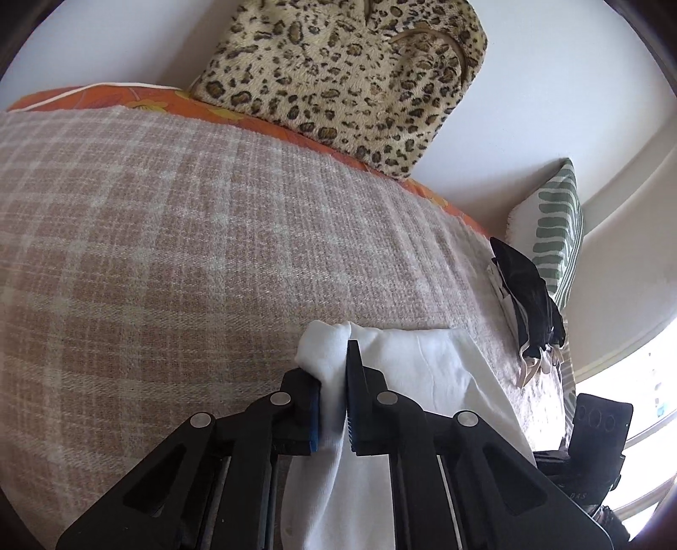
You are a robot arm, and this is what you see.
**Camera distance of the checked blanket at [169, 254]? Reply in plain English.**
Maybe 13.8 cm.

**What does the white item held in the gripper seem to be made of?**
It seems to be made of soft fabric.

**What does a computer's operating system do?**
It manages the computer's hardware and lets other programs run on it.

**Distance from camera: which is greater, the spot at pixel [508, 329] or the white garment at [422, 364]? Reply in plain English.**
It's the spot at pixel [508, 329].

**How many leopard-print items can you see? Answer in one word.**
One

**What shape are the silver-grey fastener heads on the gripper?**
They are round.

